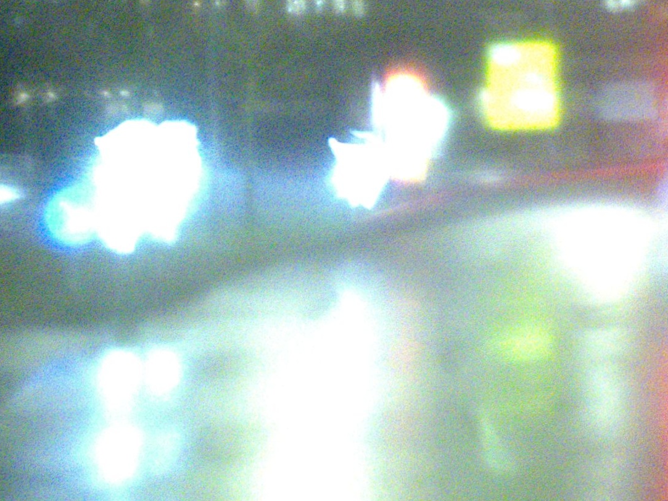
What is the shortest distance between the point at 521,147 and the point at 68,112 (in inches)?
2084

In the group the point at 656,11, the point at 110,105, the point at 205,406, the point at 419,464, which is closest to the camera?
the point at 419,464

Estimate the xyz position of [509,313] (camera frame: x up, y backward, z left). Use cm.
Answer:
(-229, -7711, -640)

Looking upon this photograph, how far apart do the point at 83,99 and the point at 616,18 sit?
53.1m

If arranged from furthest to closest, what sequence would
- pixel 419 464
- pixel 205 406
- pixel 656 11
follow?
pixel 656 11
pixel 205 406
pixel 419 464

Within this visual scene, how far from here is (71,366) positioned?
2500cm

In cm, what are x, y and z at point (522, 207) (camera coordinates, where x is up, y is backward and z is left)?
(156, -7693, -684)

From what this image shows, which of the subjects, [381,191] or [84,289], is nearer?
[84,289]

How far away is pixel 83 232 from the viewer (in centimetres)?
2494

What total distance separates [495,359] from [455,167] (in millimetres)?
7095

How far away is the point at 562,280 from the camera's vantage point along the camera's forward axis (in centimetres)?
7655

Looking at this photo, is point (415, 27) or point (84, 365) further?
point (415, 27)

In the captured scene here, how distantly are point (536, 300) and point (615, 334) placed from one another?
3.10 m

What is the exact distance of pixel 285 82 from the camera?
48510mm

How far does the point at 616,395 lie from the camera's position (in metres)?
76.2

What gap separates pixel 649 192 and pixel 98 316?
175 ft

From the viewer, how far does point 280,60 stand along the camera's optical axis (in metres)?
48.9

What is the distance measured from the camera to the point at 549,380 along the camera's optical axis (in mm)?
76556

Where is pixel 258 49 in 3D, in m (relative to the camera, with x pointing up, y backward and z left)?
(4.61, -48.70, 1.75)

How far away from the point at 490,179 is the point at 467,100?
297 centimetres

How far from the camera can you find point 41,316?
81.3 feet

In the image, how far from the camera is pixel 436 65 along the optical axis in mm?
76865

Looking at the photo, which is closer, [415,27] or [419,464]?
[419,464]
